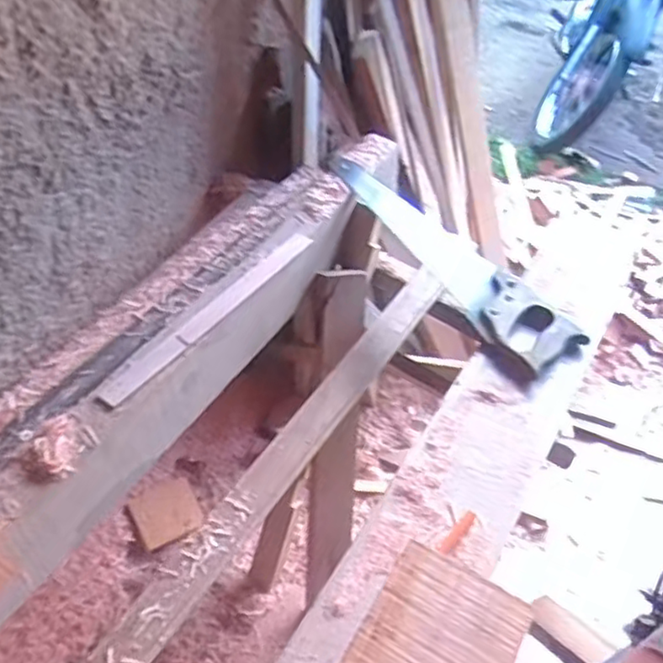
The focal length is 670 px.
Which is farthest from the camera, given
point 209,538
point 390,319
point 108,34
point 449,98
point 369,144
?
point 449,98

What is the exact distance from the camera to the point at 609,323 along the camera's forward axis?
180.3 centimetres

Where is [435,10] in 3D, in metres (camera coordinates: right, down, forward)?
(0.218, -0.673, 1.406)

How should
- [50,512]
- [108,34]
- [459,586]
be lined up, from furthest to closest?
[108,34], [50,512], [459,586]

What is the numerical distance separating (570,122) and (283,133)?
180.4 cm

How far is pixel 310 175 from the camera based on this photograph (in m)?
1.252

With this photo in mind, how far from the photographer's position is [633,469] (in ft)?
5.299

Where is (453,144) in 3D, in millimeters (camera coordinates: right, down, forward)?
(271, -418, 1497)

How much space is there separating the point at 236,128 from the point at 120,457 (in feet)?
2.297

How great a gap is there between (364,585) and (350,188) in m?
0.647

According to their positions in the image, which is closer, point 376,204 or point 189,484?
point 376,204

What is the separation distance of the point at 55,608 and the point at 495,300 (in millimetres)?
920

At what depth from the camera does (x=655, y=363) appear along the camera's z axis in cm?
184.1

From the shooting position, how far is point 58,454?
73.2 centimetres

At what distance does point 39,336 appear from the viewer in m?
1.014

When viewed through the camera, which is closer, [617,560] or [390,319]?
[390,319]

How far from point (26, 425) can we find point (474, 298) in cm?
63.4

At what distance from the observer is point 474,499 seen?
2.478 feet

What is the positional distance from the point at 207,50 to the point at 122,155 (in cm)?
23.9

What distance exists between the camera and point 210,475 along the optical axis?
1.466 meters

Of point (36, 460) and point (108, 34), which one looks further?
point (108, 34)

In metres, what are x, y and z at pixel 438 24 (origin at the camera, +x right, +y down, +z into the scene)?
(0.224, -0.642, 1.402)

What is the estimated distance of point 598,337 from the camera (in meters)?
1.820
